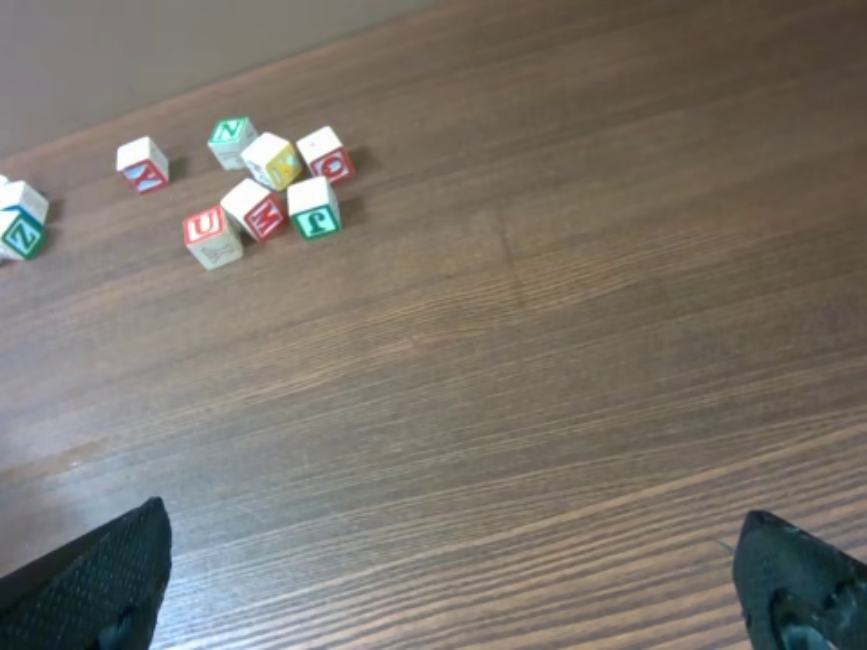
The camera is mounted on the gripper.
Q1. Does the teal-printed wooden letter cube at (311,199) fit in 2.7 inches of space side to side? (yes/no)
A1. yes

